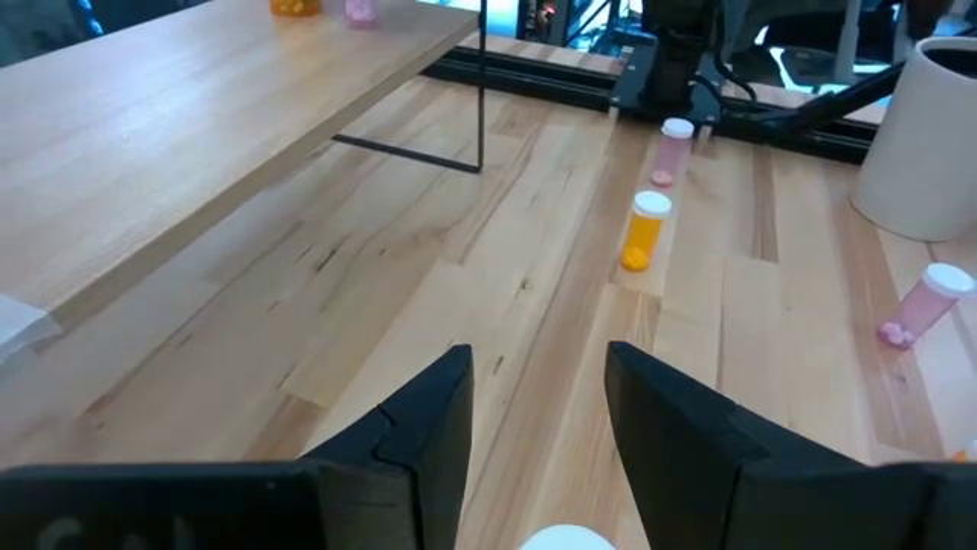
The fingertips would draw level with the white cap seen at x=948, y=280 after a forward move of 20.6 cm.
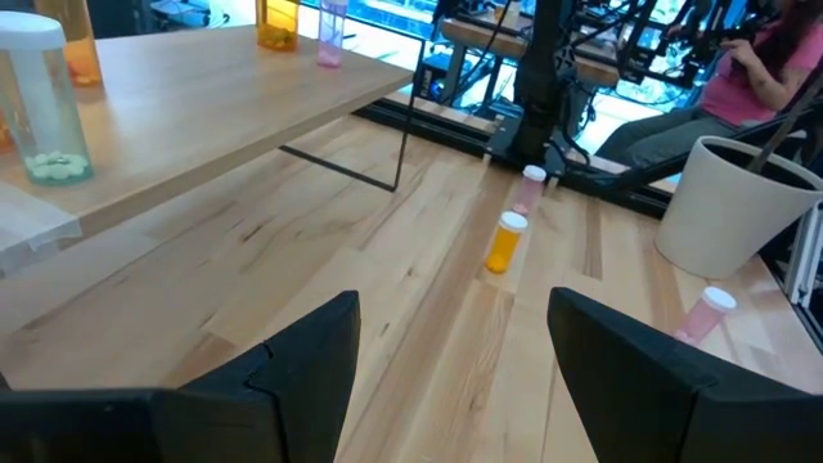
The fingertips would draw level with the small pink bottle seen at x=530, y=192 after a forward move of 42.0 cm.
